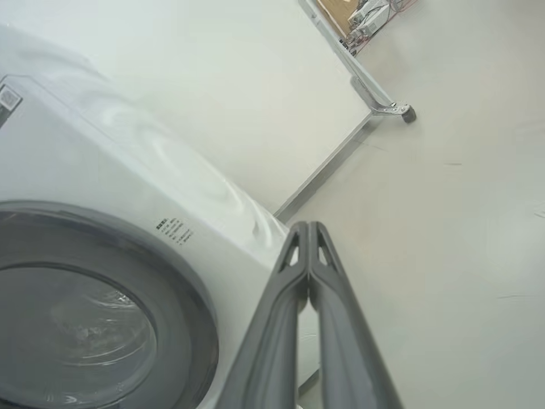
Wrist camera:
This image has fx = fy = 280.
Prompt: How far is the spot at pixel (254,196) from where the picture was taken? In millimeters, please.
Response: 1060 millimeters

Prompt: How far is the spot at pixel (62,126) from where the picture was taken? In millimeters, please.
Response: 339 millimeters

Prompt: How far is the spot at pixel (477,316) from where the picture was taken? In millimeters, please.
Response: 421 millimeters

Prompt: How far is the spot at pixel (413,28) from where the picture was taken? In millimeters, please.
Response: 1549 millimeters

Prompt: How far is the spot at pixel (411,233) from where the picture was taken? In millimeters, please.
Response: 633 millimeters

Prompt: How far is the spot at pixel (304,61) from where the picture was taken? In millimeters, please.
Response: 934 millimeters

